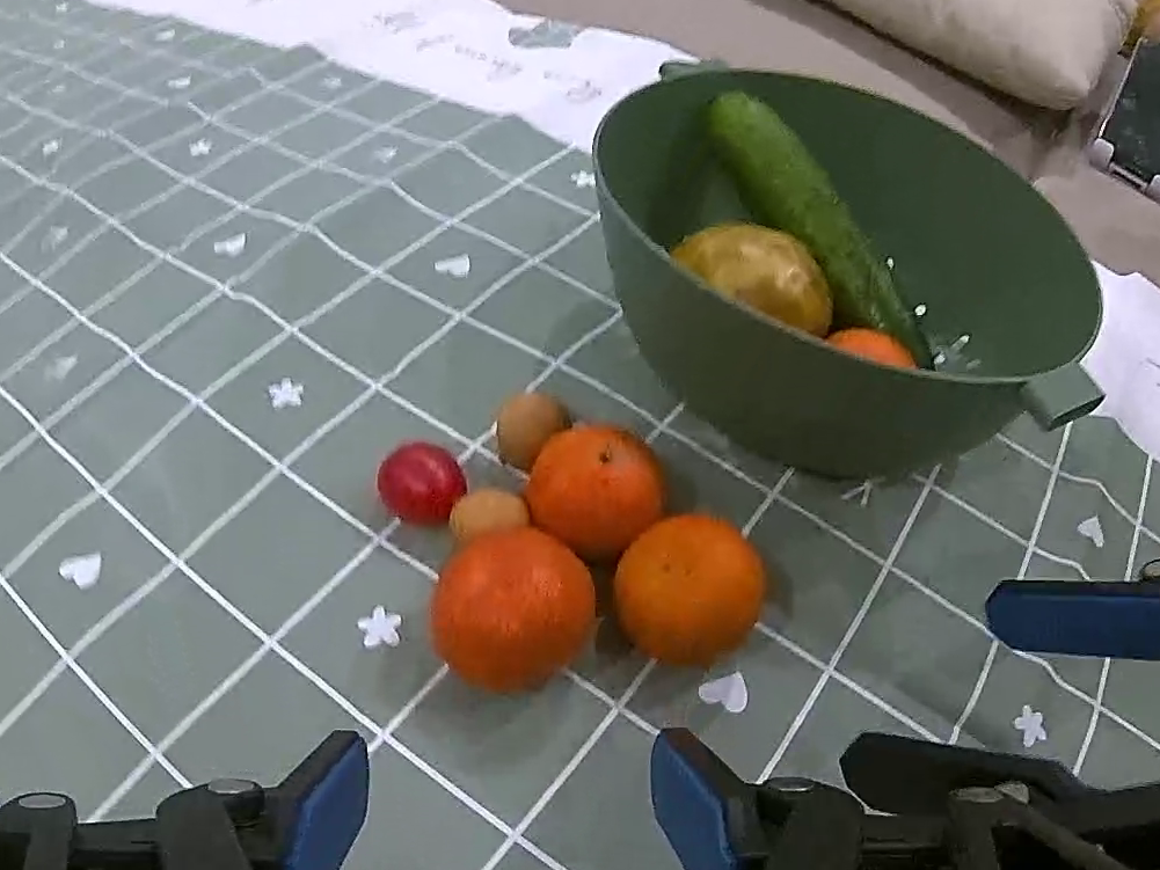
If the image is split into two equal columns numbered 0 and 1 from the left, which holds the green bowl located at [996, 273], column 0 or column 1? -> Column 1.
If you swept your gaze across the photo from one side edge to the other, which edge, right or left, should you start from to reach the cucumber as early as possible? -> Right.
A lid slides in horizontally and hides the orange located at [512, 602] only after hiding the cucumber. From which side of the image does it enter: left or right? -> Right.
